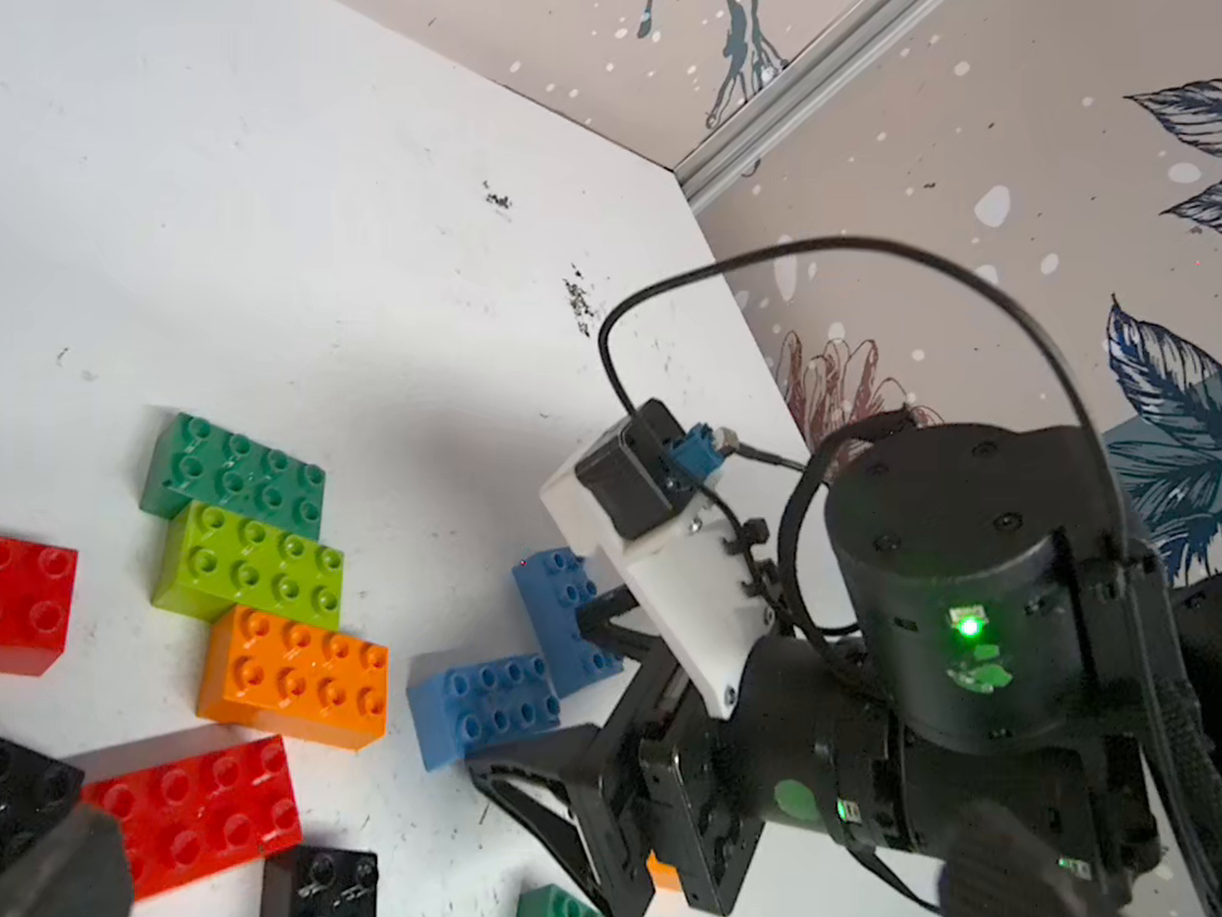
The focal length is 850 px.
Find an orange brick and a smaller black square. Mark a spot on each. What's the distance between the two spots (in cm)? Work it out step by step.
Orange brick: pixel (289, 677), depth ≈ 28.9 cm
Smaller black square: pixel (323, 881), depth ≈ 26.4 cm
Offset across the image ≈ 5.4 cm
Depth offset = 28.9 - 26.4 = 2.5 cm
Total distance = √(offset across the image² + depth offset²) = √(5.4² + 2.5²) = 6.0 cm
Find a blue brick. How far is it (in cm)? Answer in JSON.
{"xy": [482, 703], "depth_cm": 35.4}
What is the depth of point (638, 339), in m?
0.661
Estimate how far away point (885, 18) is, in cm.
83.5
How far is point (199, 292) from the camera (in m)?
0.379
